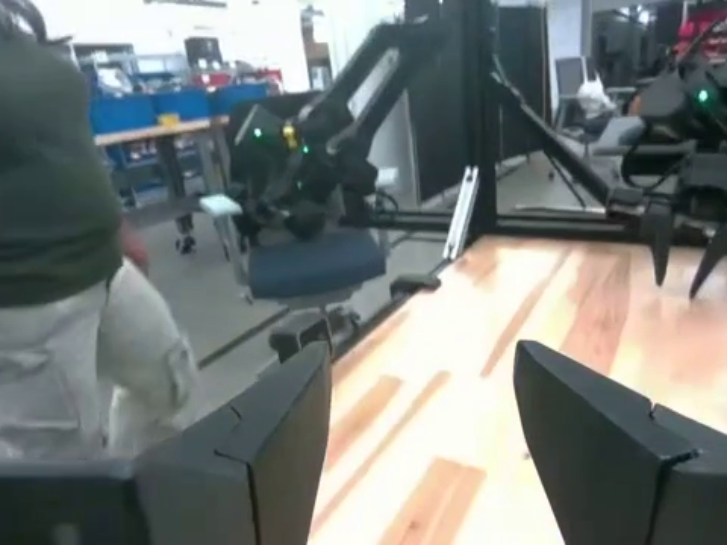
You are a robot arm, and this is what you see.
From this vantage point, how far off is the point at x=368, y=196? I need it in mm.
957 millimeters

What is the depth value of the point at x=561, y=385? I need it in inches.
3.3 inches

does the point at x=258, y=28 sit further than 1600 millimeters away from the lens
yep

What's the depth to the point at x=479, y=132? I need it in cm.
71.6 centimeters

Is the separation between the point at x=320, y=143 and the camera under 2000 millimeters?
yep

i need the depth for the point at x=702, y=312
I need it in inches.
18.0 inches

